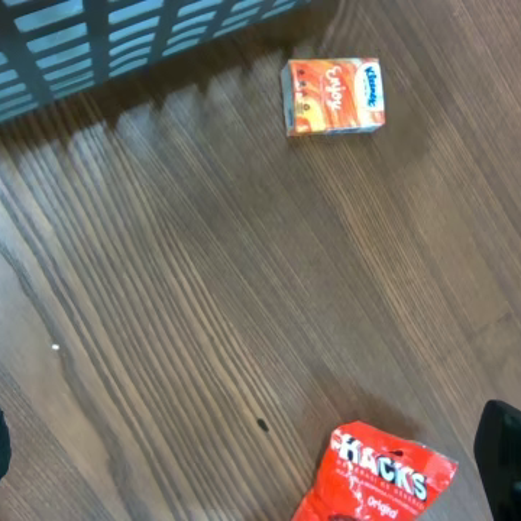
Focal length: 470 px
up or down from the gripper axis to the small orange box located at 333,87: up
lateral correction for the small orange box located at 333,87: right
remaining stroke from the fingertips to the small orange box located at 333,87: 29.7 centimeters
